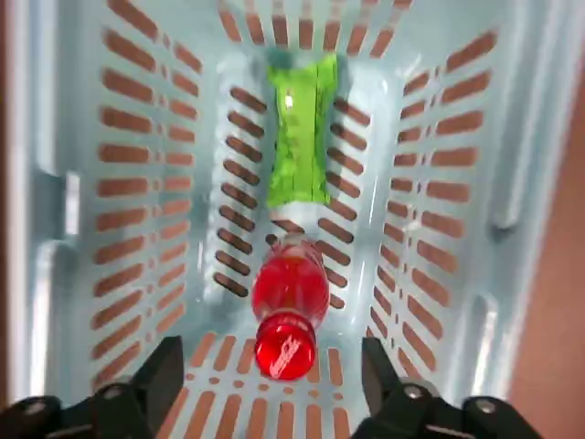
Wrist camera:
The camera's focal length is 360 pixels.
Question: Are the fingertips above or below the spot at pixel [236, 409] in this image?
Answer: above

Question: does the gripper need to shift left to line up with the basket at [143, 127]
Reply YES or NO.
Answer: YES

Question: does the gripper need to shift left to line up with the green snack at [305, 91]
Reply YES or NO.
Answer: NO

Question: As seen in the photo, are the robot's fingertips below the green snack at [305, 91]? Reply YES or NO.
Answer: YES

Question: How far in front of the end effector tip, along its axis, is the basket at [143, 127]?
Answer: 7.9cm

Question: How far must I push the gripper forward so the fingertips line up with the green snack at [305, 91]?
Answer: 13.9cm

